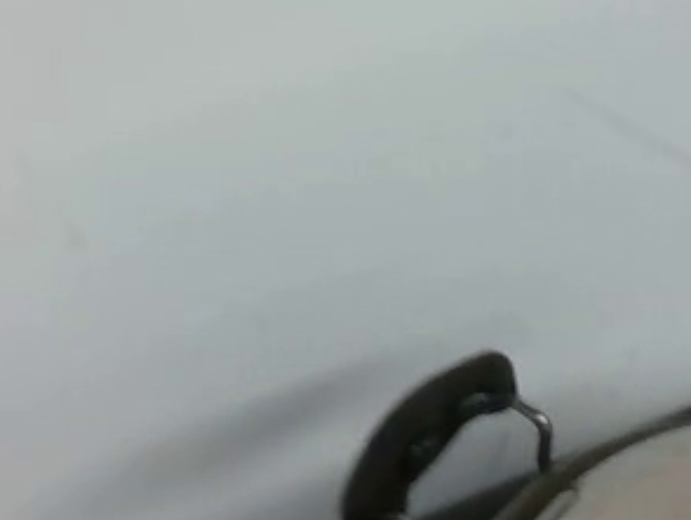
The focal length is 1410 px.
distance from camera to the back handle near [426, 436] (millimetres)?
498 millimetres

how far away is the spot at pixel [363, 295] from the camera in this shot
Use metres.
0.557 metres

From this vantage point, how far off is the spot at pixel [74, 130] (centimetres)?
45.9 centimetres

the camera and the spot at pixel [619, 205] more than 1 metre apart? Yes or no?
no

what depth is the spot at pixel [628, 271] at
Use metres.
0.610 metres

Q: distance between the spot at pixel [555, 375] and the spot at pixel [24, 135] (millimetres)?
281 millimetres

